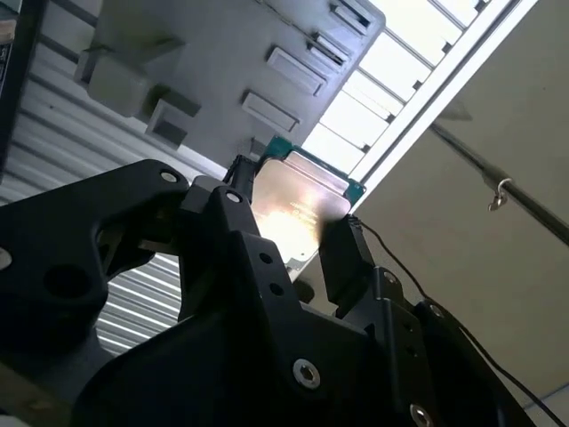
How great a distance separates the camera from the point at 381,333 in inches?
3.42

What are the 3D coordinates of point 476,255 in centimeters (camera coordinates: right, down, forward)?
(83.2, 18.5, 150.3)

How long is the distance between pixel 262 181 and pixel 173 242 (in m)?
0.05

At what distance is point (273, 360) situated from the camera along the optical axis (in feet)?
0.20

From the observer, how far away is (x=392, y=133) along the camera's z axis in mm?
375

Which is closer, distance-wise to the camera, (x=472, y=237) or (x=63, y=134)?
(x=63, y=134)

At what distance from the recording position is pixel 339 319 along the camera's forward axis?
9.0cm

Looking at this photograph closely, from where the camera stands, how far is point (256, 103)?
0.34m

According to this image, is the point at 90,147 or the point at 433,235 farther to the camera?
the point at 433,235

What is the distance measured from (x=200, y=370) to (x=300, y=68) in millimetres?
308

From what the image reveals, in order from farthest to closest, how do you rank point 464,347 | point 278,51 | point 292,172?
point 278,51 → point 292,172 → point 464,347

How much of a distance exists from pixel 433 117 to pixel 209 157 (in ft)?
0.79

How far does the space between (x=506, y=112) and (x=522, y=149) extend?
171 mm

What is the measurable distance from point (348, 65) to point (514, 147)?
4.034ft

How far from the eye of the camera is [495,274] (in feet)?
5.12

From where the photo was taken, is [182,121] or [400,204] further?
[400,204]

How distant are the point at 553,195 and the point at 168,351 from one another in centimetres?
170.4

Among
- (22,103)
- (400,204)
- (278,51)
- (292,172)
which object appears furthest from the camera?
(400,204)

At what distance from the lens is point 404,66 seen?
0.34 m

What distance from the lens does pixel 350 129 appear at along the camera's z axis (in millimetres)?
371

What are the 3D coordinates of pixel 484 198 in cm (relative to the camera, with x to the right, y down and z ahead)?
(77.9, -5.5, 135.9)

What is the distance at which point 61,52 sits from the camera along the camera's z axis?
0.33 m

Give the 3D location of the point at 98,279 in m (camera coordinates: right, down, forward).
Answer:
(-0.034, 0.012, 0.065)
